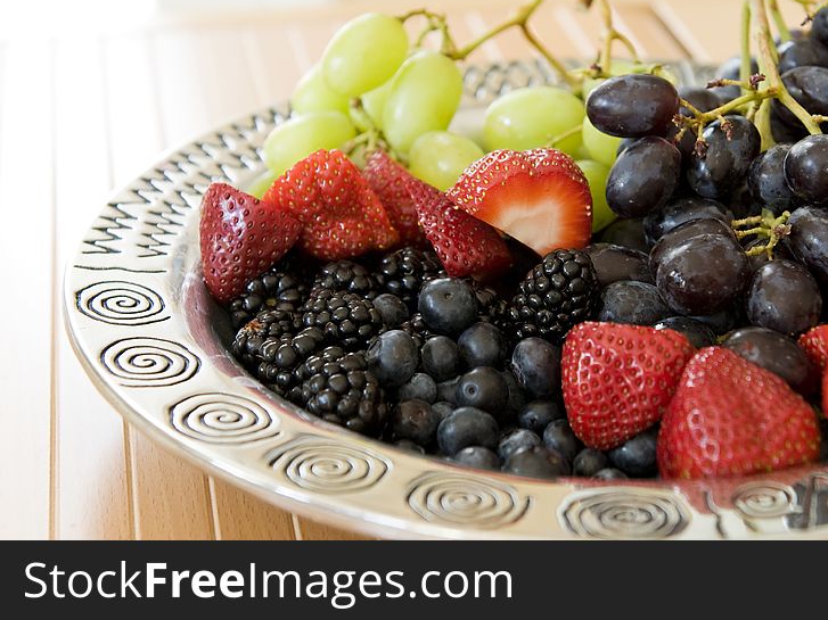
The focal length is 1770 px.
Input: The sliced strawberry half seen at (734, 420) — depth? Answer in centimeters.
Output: The camera is separated from the sliced strawberry half seen at (734, 420) by 37.7cm.
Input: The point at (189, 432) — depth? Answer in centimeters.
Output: The camera is separated from the point at (189, 432) by 38.1cm.
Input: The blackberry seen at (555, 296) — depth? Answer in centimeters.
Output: The camera is separated from the blackberry seen at (555, 296) by 42.5cm.
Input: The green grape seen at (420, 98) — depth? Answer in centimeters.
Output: The camera is separated from the green grape seen at (420, 98) by 51.1cm.
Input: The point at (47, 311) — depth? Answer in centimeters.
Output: The camera is separated from the point at (47, 311) by 49.5cm.
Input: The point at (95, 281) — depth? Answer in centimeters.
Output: The camera is separated from the point at (95, 281) by 44.3cm.
